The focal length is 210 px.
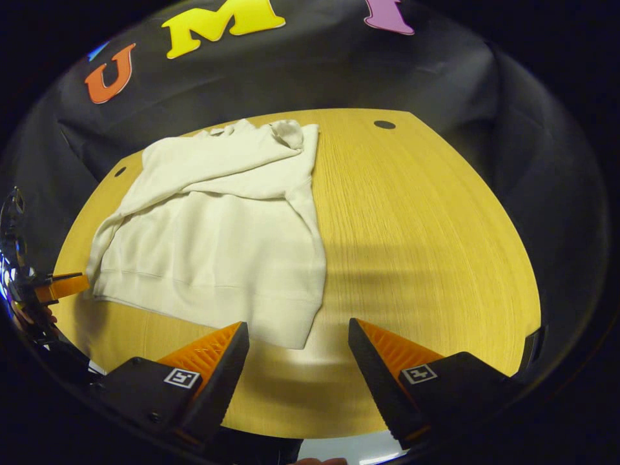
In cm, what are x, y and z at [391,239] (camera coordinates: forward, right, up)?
(22.1, 9.2, -0.9)

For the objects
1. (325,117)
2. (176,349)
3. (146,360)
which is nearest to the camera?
(146,360)

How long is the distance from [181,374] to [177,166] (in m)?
0.381

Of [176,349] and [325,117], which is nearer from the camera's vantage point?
[176,349]

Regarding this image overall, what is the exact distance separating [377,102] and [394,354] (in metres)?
0.688

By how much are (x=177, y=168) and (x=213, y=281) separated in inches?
10.37

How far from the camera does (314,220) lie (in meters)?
0.236

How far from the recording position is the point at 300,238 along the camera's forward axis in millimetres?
227

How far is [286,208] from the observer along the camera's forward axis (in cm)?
25.5

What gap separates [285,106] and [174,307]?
0.632 meters

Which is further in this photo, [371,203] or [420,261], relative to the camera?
[371,203]

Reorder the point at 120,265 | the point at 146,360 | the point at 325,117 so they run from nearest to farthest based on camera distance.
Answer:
the point at 146,360 < the point at 120,265 < the point at 325,117

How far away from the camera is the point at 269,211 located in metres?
0.256

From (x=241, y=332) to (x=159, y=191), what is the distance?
290 mm

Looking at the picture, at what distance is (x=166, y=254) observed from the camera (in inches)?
8.67

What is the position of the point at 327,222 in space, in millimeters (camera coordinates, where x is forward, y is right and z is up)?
(245, 21, 14)

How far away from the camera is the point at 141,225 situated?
0.245m

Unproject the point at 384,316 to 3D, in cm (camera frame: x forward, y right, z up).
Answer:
(16.8, 7.0, -8.7)

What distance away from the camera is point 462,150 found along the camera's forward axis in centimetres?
57.8

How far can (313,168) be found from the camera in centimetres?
32.0

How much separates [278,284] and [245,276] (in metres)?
0.037

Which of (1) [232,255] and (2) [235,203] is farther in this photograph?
(2) [235,203]

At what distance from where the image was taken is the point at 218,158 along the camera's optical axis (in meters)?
0.324
